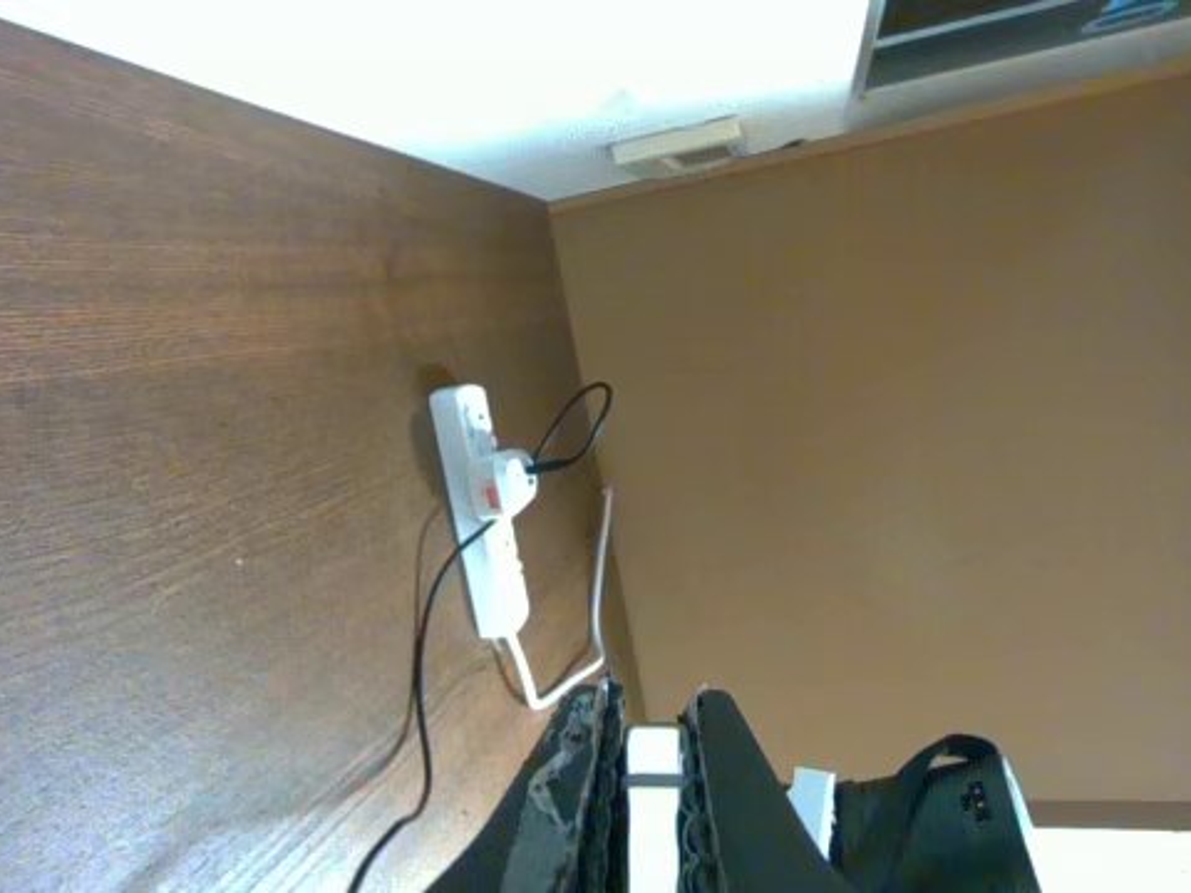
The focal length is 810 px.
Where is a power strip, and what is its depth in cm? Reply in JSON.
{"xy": [462, 425], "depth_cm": 63.0}
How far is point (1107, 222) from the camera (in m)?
0.867
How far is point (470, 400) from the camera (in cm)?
64.3
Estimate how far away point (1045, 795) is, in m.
0.979
